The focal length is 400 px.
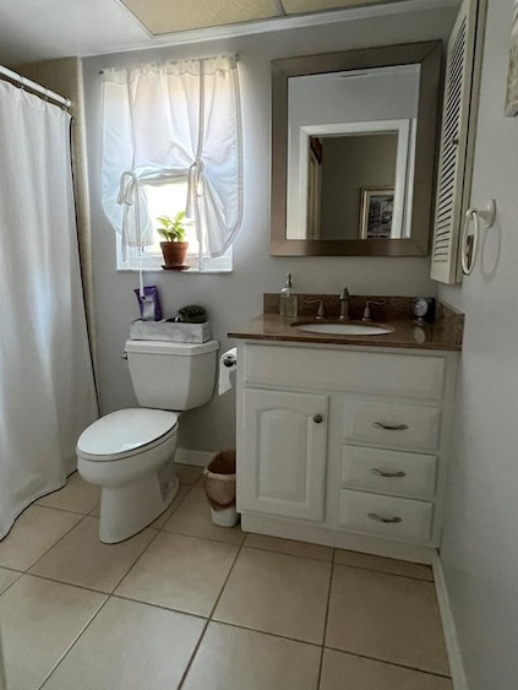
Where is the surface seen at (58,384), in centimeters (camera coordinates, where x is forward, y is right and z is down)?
(203, -104, 20)

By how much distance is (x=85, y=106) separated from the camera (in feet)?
6.50

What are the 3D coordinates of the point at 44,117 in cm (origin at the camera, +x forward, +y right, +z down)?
(179, -101, -108)

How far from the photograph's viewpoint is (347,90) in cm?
171

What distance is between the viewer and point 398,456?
1.48 meters

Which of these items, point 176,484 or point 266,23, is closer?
point 266,23

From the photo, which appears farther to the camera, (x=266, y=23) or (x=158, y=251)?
(x=158, y=251)

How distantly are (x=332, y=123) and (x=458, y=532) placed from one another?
1.67 m

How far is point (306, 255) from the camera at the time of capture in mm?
1880

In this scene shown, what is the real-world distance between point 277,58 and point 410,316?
1.33m

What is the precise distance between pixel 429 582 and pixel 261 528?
2.15 feet

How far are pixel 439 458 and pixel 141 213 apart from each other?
5.68 ft

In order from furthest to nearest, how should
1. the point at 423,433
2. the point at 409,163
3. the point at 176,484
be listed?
the point at 176,484 → the point at 409,163 → the point at 423,433

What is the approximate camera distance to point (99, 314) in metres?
2.21

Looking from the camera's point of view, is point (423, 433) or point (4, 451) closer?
point (423, 433)

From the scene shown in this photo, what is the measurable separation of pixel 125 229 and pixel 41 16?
0.91 meters

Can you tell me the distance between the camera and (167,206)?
78.6 inches

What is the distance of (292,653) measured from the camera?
1.24 m

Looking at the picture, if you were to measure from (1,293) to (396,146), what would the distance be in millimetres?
1832

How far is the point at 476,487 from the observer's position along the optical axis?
108 centimetres

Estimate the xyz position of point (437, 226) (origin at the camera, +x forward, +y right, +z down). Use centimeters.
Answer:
(163, 73, -50)

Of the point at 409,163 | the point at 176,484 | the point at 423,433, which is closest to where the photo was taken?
the point at 423,433

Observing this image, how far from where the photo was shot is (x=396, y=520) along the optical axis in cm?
153
